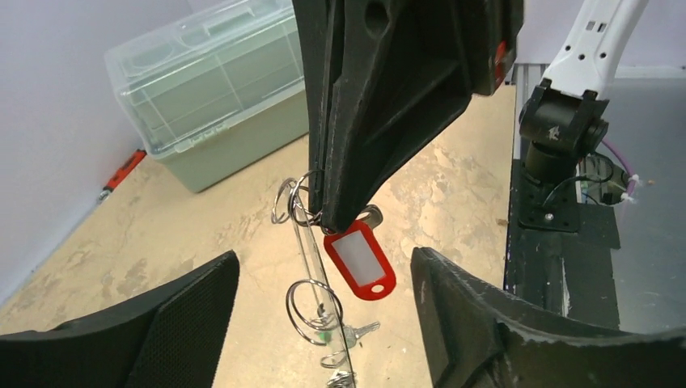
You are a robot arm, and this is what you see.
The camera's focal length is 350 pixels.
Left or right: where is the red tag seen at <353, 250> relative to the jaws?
right
